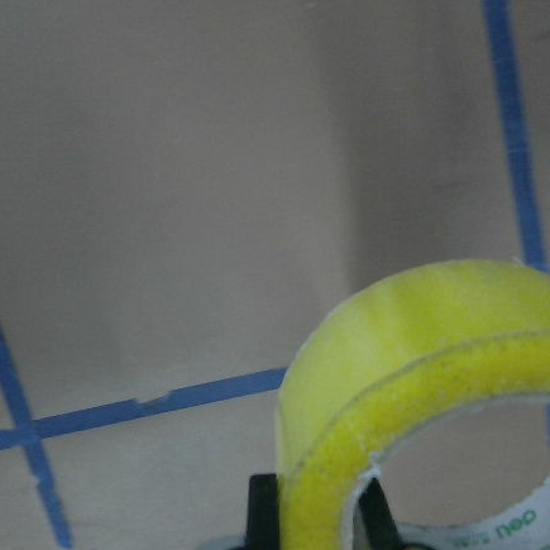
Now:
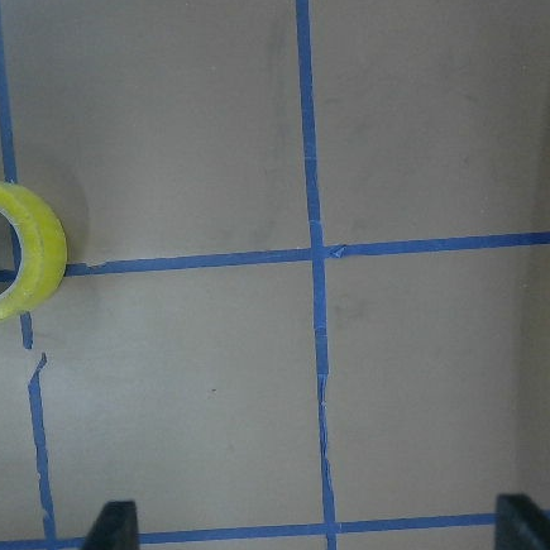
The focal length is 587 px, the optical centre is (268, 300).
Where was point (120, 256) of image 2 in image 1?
[192, 375]
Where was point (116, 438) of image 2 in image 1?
out of view
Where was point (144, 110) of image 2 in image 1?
[195, 108]
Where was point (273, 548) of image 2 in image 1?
out of view
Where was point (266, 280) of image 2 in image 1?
hidden
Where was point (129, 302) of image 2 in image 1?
[219, 449]
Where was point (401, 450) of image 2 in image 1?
out of view
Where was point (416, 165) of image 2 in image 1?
out of view
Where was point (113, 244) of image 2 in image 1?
[175, 358]
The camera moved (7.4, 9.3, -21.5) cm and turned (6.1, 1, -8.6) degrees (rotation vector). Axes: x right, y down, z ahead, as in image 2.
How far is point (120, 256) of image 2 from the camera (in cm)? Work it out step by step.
Same point in image 1: (192, 375)
Lens distortion: small
Without the rotation = (192, 375) rotated by (-6.1, -1, 8.6) degrees = (165, 426)
Shift in y = 426 - 256 = 170 px
Pixels from centre = 426 - 300 = 126 px
Depth = (focal length × move down - pixels from centre × move ahead) / shift = (587 × 9.3 - 126 × (-21.5)) / 170 = (5459.1 - (-2709)) / 170 = 8168.1 / 170 = 48.0 cm
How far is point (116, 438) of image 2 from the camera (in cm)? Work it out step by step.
Same point in image 1: out of view, so can't triangulate
Estimated depth ≈ 49.7 cm
